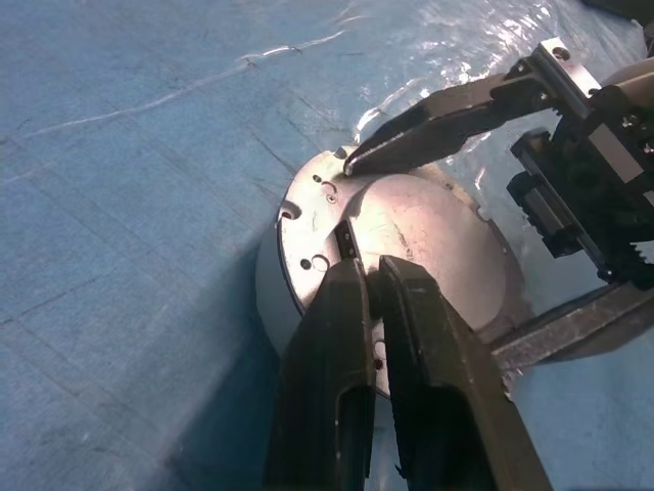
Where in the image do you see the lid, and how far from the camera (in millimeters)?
[435,234], 127 millimeters

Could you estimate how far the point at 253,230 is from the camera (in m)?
0.149

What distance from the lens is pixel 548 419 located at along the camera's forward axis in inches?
6.30

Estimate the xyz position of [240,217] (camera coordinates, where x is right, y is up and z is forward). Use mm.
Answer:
(-32, 12, 150)

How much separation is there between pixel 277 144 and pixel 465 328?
0.133 meters

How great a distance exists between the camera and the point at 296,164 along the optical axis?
0.588 ft

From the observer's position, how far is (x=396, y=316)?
7.7 centimetres

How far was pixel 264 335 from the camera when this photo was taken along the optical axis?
0.422 feet

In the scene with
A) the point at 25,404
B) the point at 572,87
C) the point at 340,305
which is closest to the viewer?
the point at 340,305

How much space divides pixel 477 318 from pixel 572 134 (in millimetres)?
72

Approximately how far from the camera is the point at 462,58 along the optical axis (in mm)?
319

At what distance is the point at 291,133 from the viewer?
0.189 metres

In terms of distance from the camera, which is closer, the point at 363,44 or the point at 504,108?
the point at 504,108

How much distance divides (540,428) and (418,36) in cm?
28.2

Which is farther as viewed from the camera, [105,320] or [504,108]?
[504,108]

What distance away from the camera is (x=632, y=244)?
0.431 feet

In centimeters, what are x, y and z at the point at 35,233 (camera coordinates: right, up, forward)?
(-8.6, 0.4, 11.6)

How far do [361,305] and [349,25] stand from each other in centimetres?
25.7
